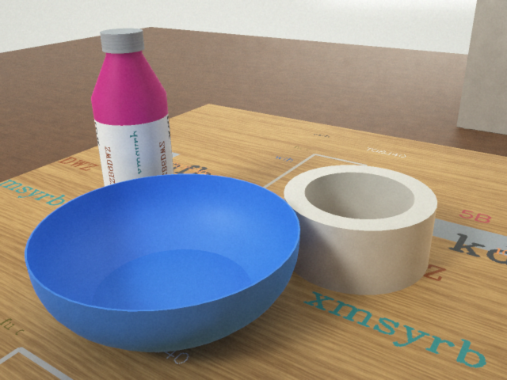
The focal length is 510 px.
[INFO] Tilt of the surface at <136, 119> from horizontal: 90 degrees
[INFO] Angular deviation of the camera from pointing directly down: 65 degrees
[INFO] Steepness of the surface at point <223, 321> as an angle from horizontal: 79 degrees
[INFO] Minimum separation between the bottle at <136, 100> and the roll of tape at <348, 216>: 9.6 cm
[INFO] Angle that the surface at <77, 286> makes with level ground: 37 degrees
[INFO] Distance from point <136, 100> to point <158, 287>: 13.2 cm
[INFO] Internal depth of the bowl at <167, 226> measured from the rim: 4.8 cm
